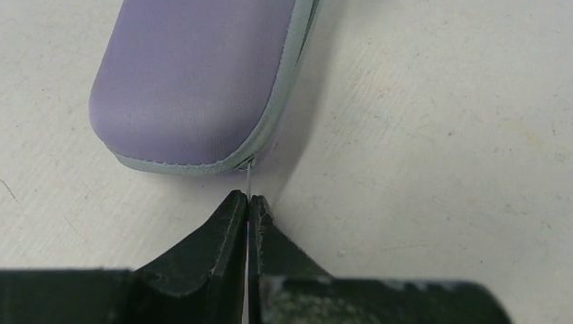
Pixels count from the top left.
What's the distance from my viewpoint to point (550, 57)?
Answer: Approximately 18.2 cm.
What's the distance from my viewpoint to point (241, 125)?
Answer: Approximately 13.1 cm.
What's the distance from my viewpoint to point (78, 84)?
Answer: Approximately 19.4 cm.
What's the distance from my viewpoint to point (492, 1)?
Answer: Approximately 19.3 cm.
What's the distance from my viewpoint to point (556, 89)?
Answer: Approximately 17.7 cm.
